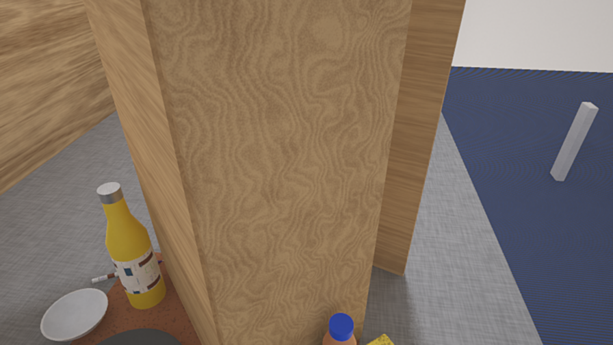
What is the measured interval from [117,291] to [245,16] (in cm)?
59.4

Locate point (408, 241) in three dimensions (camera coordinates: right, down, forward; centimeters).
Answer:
(17.5, 11.9, 61.8)

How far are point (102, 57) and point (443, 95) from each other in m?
0.430

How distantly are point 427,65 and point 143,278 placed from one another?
1.725ft

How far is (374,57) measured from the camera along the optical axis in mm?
306

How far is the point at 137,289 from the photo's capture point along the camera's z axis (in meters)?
0.581

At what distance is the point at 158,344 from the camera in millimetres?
545

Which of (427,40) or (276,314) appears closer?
(276,314)

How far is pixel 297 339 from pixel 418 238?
0.391m

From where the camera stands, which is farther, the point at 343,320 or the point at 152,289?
the point at 152,289

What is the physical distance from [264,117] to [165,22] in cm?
9.3

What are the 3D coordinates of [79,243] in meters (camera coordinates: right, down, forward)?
(-0.463, 0.145, 0.738)

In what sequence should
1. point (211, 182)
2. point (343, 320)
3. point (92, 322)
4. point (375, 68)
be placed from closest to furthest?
point (211, 182), point (375, 68), point (343, 320), point (92, 322)

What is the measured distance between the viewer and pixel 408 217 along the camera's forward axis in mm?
593

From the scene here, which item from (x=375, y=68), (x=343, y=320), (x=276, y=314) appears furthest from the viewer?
(x=343, y=320)

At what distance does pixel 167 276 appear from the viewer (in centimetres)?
66.8

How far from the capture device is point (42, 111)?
970mm

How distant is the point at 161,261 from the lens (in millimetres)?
691

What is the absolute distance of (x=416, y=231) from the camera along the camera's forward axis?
0.769 m

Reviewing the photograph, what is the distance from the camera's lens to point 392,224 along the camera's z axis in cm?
61.5

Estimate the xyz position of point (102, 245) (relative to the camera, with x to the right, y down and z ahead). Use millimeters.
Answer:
(-414, 148, 733)

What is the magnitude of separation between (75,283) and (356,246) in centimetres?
53.9

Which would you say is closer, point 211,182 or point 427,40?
point 211,182
